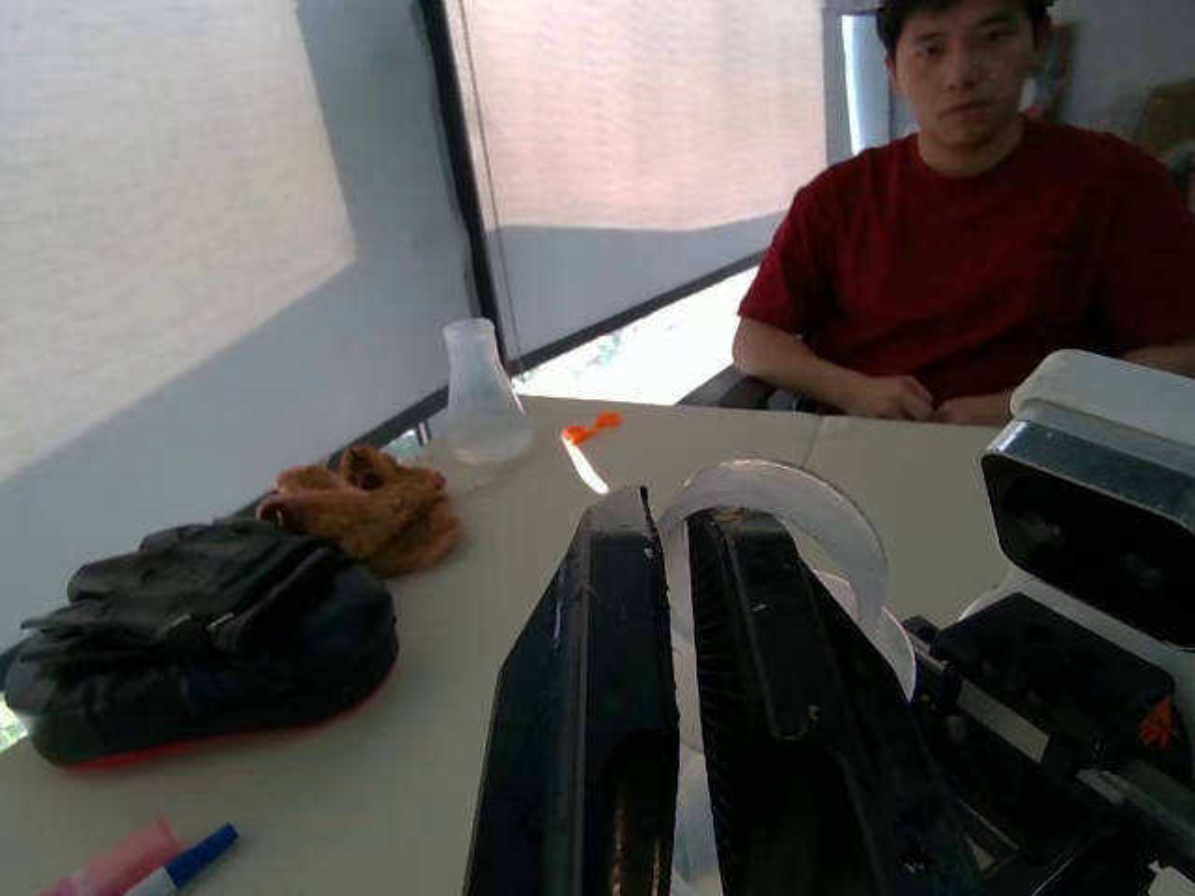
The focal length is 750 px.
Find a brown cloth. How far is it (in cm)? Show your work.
Location: (387, 514)
Endpoints: (292, 468), (455, 546)
Span in the image = √((455 − 292)² + (546 − 468)²) = 181 px
True span ≈ 13.9 cm
Distance = focal length × true span ÷ span in the image = 750 × 13.9 ÷ 181 = 57.6 cm
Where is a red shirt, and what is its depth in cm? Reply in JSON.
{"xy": [906, 269], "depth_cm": 100.6}
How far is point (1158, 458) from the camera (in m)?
0.125
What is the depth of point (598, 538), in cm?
7.9
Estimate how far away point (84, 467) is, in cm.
67.6
